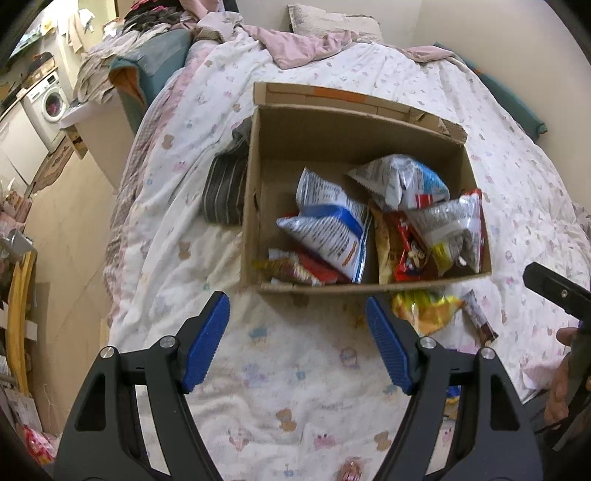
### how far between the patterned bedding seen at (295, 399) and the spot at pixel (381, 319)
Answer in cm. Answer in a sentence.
That's roughly 16.9cm.

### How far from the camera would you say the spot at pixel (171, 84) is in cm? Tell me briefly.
Roughly 32.8cm from the viewpoint.

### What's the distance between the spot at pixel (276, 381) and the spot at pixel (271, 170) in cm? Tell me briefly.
Somewhere around 25.9cm.

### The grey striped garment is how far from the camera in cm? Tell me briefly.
Around 27.9cm.

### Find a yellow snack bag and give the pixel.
(424, 307)

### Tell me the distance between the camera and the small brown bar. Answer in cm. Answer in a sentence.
The small brown bar sits about 22.8cm away.

